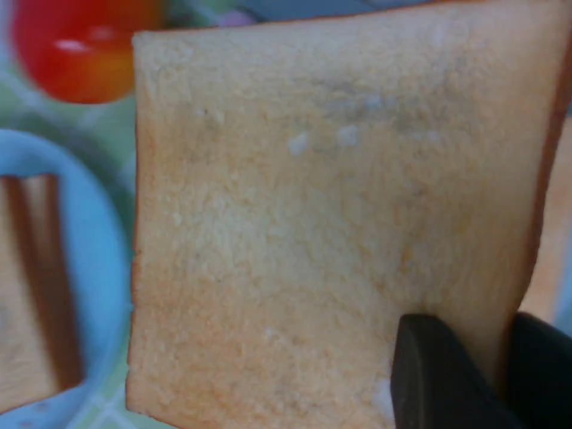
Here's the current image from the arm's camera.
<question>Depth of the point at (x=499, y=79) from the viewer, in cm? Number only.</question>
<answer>10.9</answer>
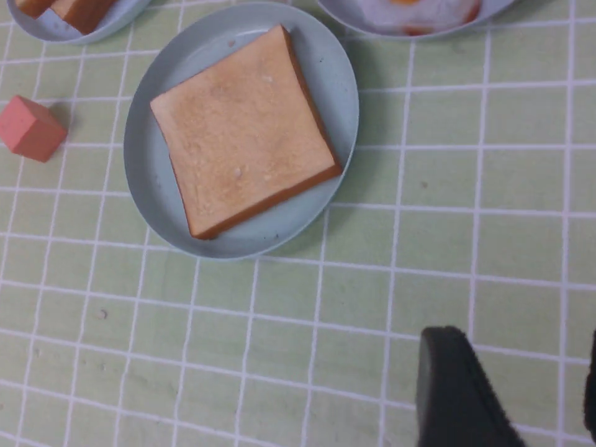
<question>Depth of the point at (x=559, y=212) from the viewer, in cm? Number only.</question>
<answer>32.0</answer>
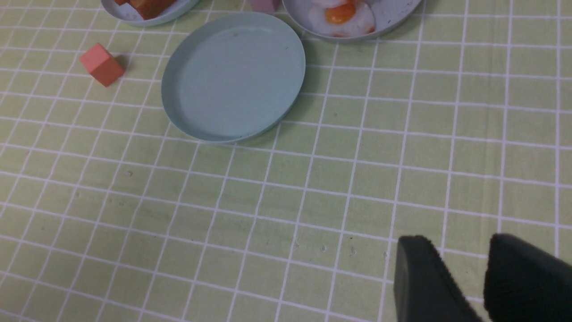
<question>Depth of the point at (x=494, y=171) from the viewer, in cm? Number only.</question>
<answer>40.0</answer>
